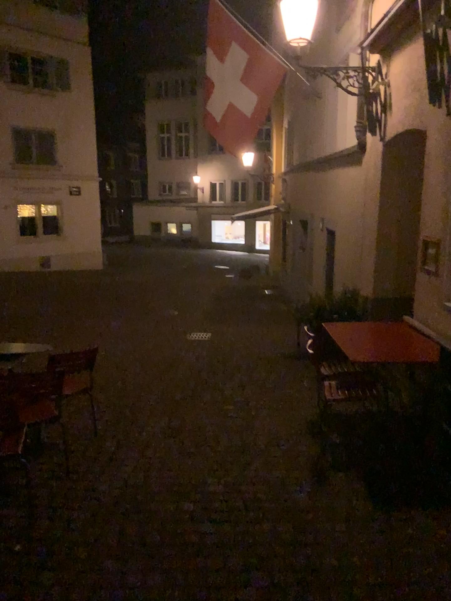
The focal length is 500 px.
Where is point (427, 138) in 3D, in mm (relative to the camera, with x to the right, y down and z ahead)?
(1765, -1352, 4344)

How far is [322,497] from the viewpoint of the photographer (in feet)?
9.72

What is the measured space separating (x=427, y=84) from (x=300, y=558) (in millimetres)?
3528

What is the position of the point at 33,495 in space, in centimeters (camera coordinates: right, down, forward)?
(-115, 121, 300)

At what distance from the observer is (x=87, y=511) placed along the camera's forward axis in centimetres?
287

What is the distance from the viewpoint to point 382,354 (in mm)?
3840

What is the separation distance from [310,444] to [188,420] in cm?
111

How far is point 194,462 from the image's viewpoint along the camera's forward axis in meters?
3.48

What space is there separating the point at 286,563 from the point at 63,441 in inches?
83.9

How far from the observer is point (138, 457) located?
3.57 m

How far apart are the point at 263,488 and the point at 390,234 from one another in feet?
9.47

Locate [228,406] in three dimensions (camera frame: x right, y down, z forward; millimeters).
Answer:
(31, 1043, 4637)

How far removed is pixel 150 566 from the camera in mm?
2373

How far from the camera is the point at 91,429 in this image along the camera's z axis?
13.5 feet

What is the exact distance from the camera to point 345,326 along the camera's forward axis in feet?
14.9

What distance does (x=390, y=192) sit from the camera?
4832 millimetres

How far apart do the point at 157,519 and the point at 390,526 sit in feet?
4.14
